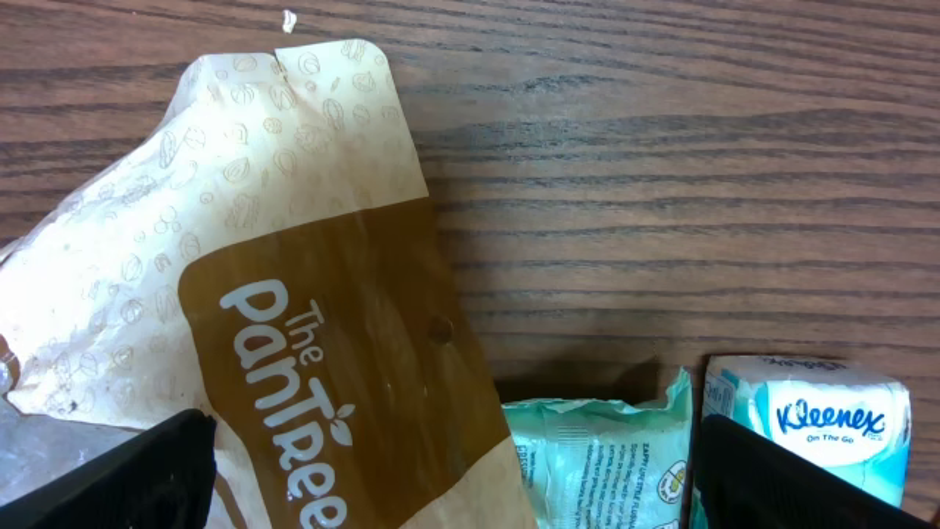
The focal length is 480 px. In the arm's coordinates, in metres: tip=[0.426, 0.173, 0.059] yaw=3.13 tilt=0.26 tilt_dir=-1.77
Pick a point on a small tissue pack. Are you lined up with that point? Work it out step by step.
Small tissue pack: pixel (824, 406)
Spot straight below the gripper: (461, 386)
Gap right in the picture: about 0.105 m
Gap up in the picture: about -0.014 m
Picture right, in the arm's axes = (cos(yaw), sin(yaw)) = (cos(3.13), sin(3.13)) = (-1.000, 0.012)
Picture up, in the arm's axes = (-sin(yaw), cos(yaw)) = (-0.012, -1.000)
Move = gap right * picture right + gap up * picture up = 0.105 * (-1.000, 0.012) + (-0.014) * (-0.012, -1.000) = (-0.105, 0.015) m
New position = tip + move = (0.426, 0.173) + (-0.105, 0.015) = (0.321, 0.188) m
Distance to move = sqrt((-0.105)^2 + 0.015^2) = 0.106 m
Lined up (within 0.02 m)? 0.106 >= 0.02, so no
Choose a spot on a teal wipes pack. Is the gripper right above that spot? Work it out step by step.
Teal wipes pack: pixel (602, 448)
Spot straight below the gripper: (461, 386)
Gap right in the picture: about 0.039 m
Gap up in the picture: about -0.022 m
Picture right, in the arm's axes = (cos(yaw), sin(yaw)) = (cos(3.13), sin(3.13)) = (-1.000, 0.012)
Picture up, in the arm's axes = (-sin(yaw), cos(yaw)) = (-0.012, -1.000)
Move = gap right * picture right + gap up * picture up = 0.039 * (-1.000, 0.012) + (-0.022) * (-0.012, -1.000) = (-0.039, 0.022) m
New position = tip + move = (0.426, 0.173) + (-0.039, 0.022) = (0.387, 0.195) m
Distance to move = sqrt((-0.039)^2 + 0.022^2) = 0.045 m
Lined up (within 0.02 m)? 0.045 >= 0.02, so no
